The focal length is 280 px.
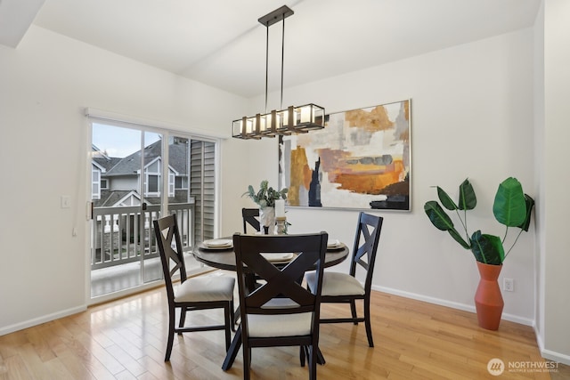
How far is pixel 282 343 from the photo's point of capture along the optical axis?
159 cm

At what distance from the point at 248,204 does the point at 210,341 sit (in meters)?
2.58

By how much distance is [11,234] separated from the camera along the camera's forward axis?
2.43 m

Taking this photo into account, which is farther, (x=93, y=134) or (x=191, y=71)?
(x=191, y=71)

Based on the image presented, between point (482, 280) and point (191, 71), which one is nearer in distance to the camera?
point (482, 280)

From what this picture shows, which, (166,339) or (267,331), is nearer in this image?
(267,331)

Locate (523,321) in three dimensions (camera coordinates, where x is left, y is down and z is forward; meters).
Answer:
(-2.18, 1.21, 2.58)

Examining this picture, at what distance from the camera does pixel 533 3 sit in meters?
2.22

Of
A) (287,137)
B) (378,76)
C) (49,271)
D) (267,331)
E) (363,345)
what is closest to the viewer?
(267,331)

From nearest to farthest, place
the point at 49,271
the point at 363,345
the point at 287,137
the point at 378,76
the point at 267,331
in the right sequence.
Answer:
1. the point at 267,331
2. the point at 363,345
3. the point at 49,271
4. the point at 378,76
5. the point at 287,137

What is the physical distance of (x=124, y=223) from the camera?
12.0 feet

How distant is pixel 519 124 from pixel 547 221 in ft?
3.41

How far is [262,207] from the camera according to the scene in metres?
2.46

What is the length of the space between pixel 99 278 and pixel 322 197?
9.81ft

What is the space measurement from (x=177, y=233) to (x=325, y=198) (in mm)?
1981

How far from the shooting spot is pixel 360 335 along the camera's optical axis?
2.36 m

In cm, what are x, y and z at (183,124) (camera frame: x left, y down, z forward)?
(134, -87, 371)

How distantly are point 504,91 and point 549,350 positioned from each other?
7.19 ft

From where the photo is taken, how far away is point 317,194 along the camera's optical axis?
3.84 meters

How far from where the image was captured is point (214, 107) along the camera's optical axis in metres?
4.13

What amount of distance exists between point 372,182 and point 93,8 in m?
3.14

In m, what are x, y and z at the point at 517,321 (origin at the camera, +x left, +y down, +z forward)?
(-2.15, 1.22, 2.60)

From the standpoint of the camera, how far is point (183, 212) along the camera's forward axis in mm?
3941
